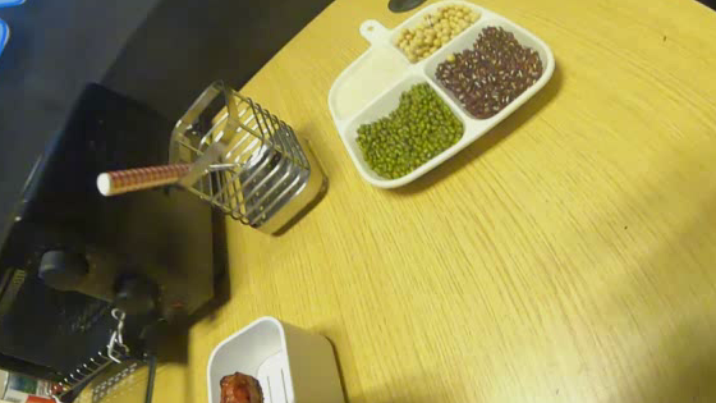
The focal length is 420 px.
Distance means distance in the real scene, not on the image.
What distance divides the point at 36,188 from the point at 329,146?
23.5 centimetres

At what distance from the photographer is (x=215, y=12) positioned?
44.0 centimetres

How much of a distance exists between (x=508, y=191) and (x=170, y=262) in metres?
0.25

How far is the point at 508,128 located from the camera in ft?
0.78

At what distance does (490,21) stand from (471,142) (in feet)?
0.39

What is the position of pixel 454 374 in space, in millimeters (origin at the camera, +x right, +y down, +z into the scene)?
(54, 93, 184)

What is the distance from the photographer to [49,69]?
1.342ft

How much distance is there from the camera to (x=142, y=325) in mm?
282

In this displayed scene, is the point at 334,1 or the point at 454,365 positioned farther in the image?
the point at 334,1

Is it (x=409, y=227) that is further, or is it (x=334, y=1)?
(x=334, y=1)

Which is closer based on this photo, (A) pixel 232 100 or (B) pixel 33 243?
(B) pixel 33 243

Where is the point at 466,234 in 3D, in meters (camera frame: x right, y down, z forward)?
(0.061, 0.019, 0.223)

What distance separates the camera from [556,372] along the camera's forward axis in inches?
6.12

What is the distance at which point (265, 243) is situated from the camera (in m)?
0.33

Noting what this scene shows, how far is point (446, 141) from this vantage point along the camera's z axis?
0.25m

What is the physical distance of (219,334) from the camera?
30.6cm

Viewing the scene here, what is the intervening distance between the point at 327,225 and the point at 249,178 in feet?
0.27

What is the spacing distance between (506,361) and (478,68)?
0.20 m

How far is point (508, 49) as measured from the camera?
0.25 m

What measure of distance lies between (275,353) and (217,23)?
44.1 centimetres

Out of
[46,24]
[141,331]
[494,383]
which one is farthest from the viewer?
[46,24]

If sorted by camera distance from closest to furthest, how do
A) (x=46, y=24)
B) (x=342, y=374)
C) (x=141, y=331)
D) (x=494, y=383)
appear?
(x=494, y=383) < (x=342, y=374) < (x=141, y=331) < (x=46, y=24)

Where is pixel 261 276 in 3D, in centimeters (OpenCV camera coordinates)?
(-7.6, 6.8, 31.4)
